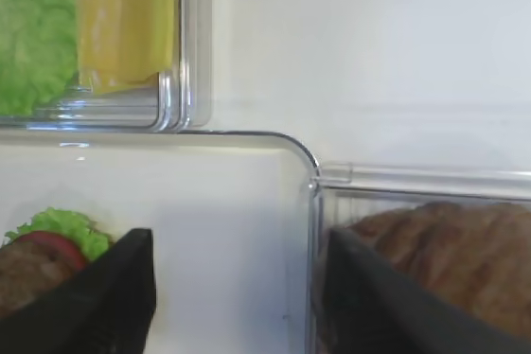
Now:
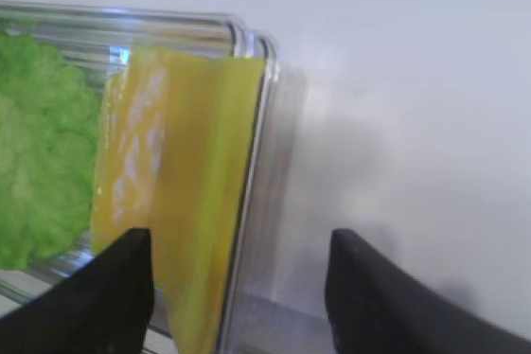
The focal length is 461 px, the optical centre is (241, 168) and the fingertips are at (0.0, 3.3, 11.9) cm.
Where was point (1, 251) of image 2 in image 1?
[11, 105]
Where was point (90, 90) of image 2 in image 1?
out of view
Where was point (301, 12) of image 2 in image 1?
out of view
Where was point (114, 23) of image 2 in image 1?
out of view
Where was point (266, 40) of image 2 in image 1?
out of view
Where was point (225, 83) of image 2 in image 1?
out of view
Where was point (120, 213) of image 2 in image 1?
[99, 47]
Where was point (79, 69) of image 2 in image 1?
out of view
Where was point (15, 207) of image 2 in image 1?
[18, 72]
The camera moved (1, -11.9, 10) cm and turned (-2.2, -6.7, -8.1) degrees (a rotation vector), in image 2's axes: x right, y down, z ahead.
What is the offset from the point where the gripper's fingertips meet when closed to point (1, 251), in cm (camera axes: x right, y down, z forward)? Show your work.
Match in image 1: (11, 105)
Lens distortion: small
Corrected for the turn = (11, 105) rotated by (2.2, 6.7, 8.1) degrees = (85, 64)
Parallax in y = 64 - 251 = -187 px
Pixels from centre = 64 - 168 = -104 px
Depth = (focal length × move down - pixels from centre × move ahead) / parallax = (461 × (-11.9) - (-104) × 10) / (-187) = (-5485.9 - (-1040)) / (-187) = -4445.9 / (-187) = 23.8 cm
Right of the camera ≈ -12.2 cm
Down from the camera ≈ 4.2 cm
Offset = (right, down, depth) - fingertips = (-12.2, 4.2, 23.8) - (0.0, 3.3, 11.9) = (-12.2, 0.9, 11.9) cm
Is that point where the fingertips would close? no
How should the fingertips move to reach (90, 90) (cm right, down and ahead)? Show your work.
Match in image 1: out of view, so can't triangulate
Depth by eye ≈ 22.0 cm
Right of the camera = (x - centre x) × depth / focal length = (90 - 241) × 22.0 / 461 = -7.2 cm
Down from the camera = (y - centre y) × depth / focal length = (90 - 168) × 22.0 / 461 = -3.7 cm
Offset = (right, down, depth) - fingertips = (-7.2, -3.7, 22.0) - (0.0, 3.3, 11.9) = (-7.2, -7.0, 10.1) cm
Is that point where the fingertips would close? no
